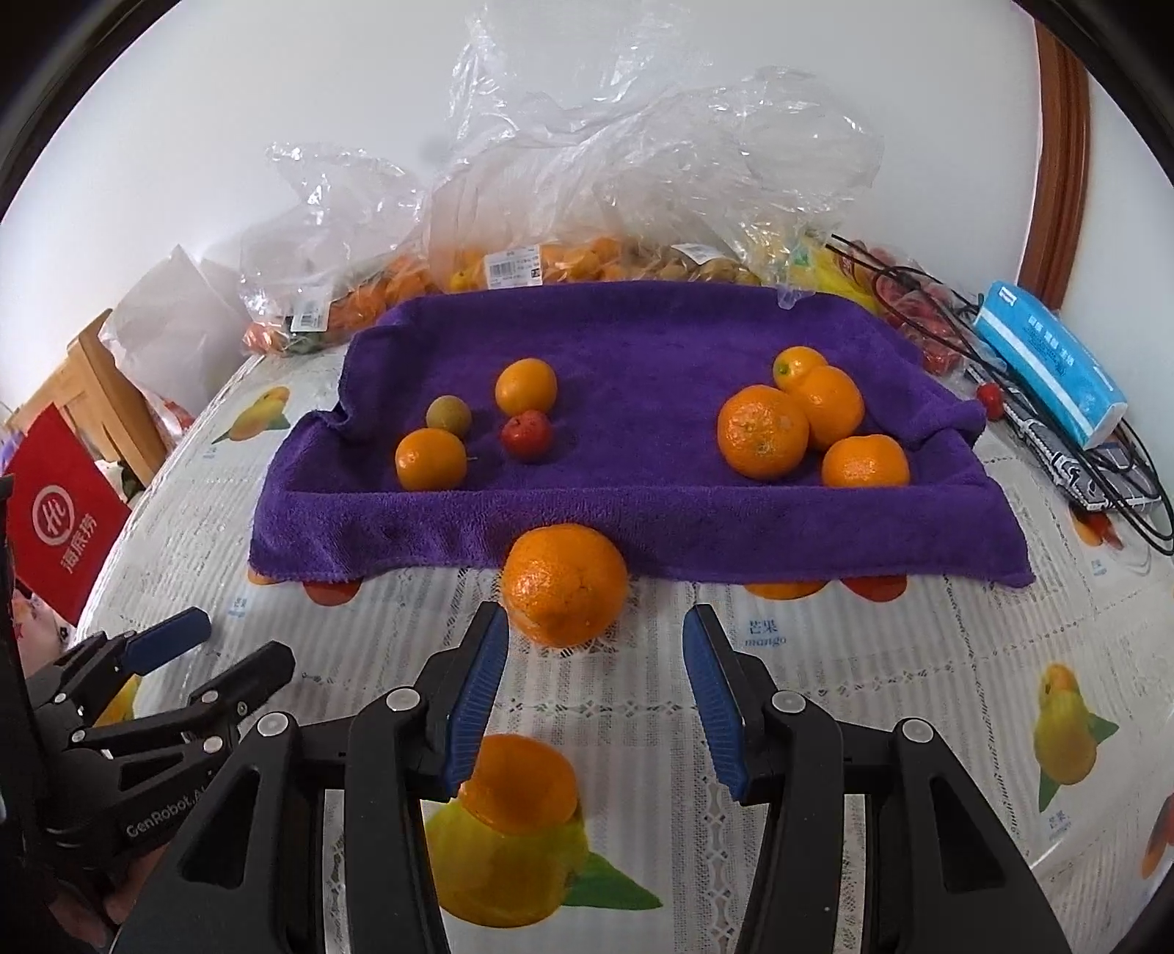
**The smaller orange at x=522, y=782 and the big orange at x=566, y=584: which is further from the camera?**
The big orange.

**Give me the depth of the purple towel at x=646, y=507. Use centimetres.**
15.5 cm.

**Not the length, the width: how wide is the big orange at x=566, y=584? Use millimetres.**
43 mm.

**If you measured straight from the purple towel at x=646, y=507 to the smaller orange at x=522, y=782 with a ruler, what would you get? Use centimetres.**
9.8 cm.

